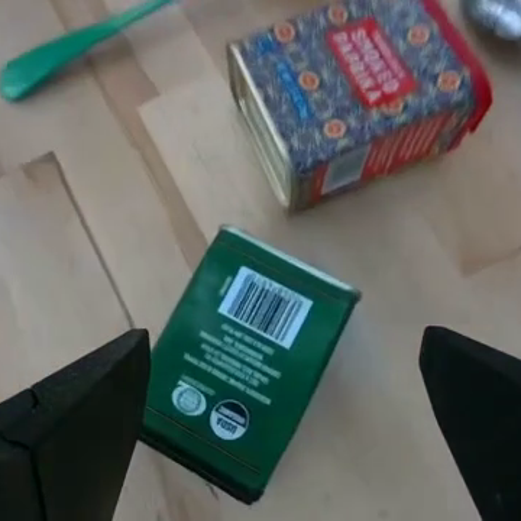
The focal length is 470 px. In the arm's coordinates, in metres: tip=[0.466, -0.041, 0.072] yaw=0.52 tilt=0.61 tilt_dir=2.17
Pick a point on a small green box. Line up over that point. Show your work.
Small green box: pixel (246, 363)
Going straight down, the gripper lands at: (282, 360)
Gap right in the picture ~ -0.013 m
Gap up in the picture ~ -0.002 m
Picture right, in the arm's axes = (cos(yaw), sin(yaw)) = (cos(0.52), sin(0.52)) = (0.868, 0.497)
Picture up, in the arm's axes = (-sin(yaw), cos(yaw)) = (-0.497, 0.868)
Move = gap right * picture right + gap up * picture up = -0.013 * (0.868, 0.497) + (-0.002) * (-0.497, 0.868) = (-0.010, -0.008) m
Goal = tip + move = (0.466, -0.041) + (-0.010, -0.008) = (0.456, -0.049) m
Length of the move = sqrt((-0.010)**2 + (-0.008)**2) = 0.013 m
Lined up before the move (within 0.02 m)? 0.013 < 0.02, so yes
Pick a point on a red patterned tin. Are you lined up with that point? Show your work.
Red patterned tin: pixel (355, 93)
Going straight down, the gripper lands at: (282, 360)
Gap right in the picture ~ 0.030 m
Gap up in the picture ~ 0.096 m
Picture right, in the arm's axes = (cos(yaw), sin(yaw)) = (cos(0.52), sin(0.52)) = (0.868, 0.497)
Picture up, in the arm's axes = (-sin(yaw), cos(yaw)) = (-0.497, 0.868)
Move = gap right * picture right + gap up * picture up = 0.030 * (0.868, 0.497) + 0.096 * (-0.497, 0.868) = (-0.022, 0.098) m
Goal = tip + move = (0.466, -0.041) + (-0.022, 0.098) = (0.444, 0.057) m
Length of the move = sqrt((-0.022)**2 + 0.098**2) = 0.100 m
Lined up (within 0.02 m)? 0.100 >= 0.02, so no
